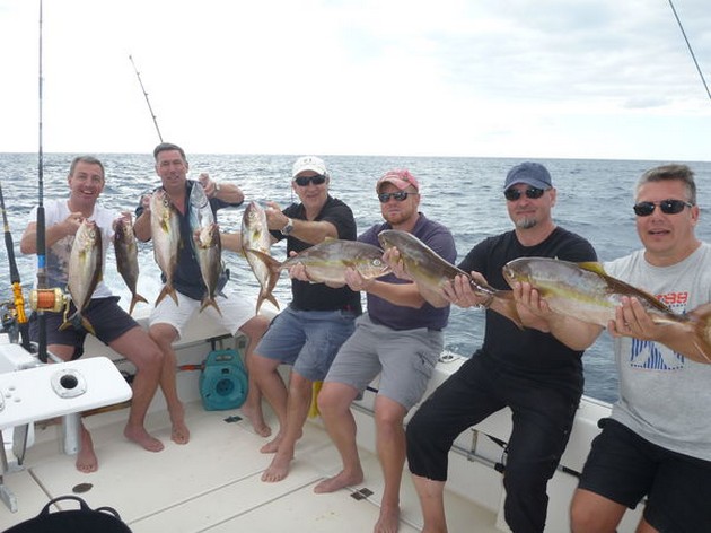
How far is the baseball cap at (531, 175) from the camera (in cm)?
208.0
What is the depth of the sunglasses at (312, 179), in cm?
283.0
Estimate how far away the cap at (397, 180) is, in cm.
252.0
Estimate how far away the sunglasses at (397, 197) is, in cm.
250.0
